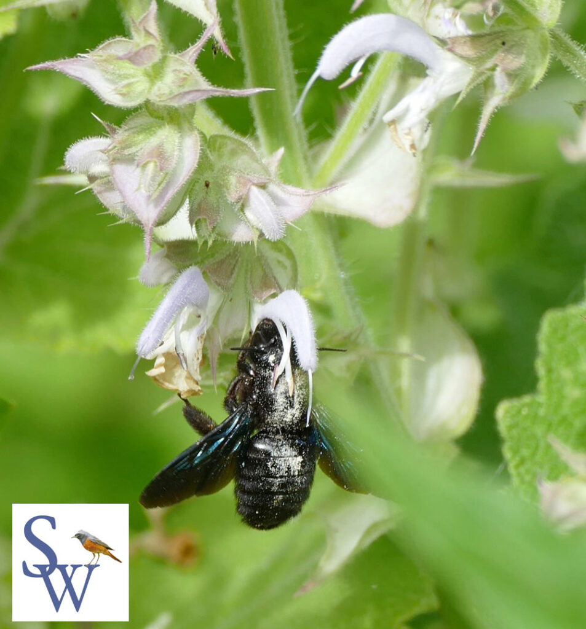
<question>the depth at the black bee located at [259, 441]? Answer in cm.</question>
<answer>~15.9 cm</answer>
